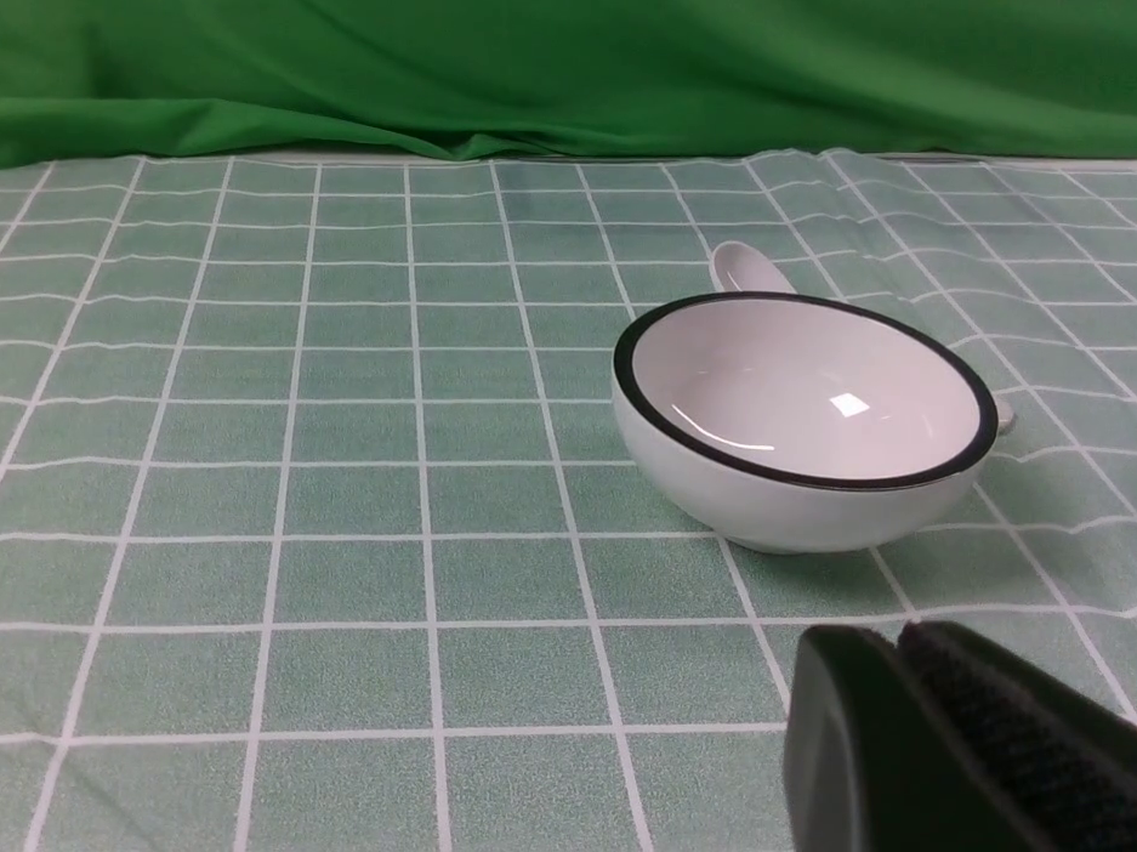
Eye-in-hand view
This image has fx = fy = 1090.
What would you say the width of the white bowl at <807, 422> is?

Approximately 11.0 cm

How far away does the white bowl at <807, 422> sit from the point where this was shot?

Approximately 36.4 cm

